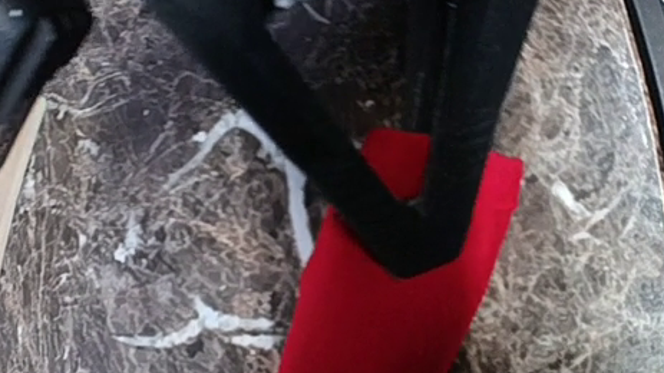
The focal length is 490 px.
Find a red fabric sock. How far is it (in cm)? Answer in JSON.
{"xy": [373, 342], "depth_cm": 9.6}
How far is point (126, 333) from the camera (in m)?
0.155
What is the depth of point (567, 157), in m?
0.115
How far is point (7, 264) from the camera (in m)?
0.191
